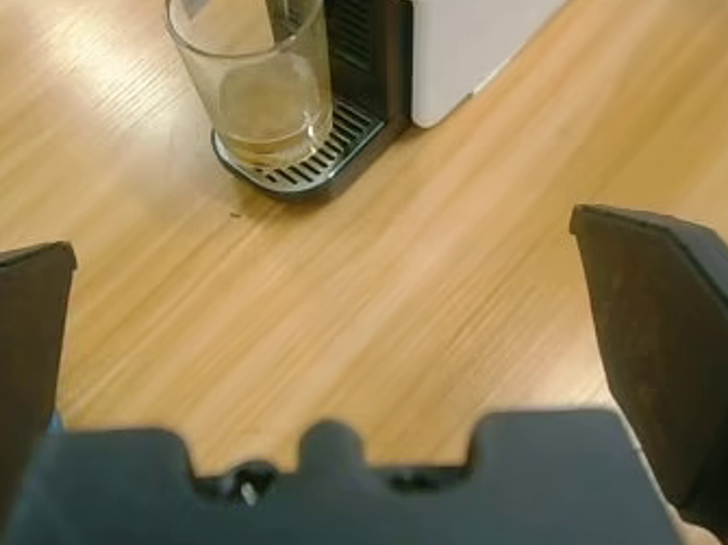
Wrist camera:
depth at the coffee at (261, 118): 311 mm
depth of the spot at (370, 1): 295 mm
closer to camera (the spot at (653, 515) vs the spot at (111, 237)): the spot at (653, 515)
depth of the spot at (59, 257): 113 mm
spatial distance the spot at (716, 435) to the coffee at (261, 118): 264 mm
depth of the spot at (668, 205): 358 mm
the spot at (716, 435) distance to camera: 82 mm
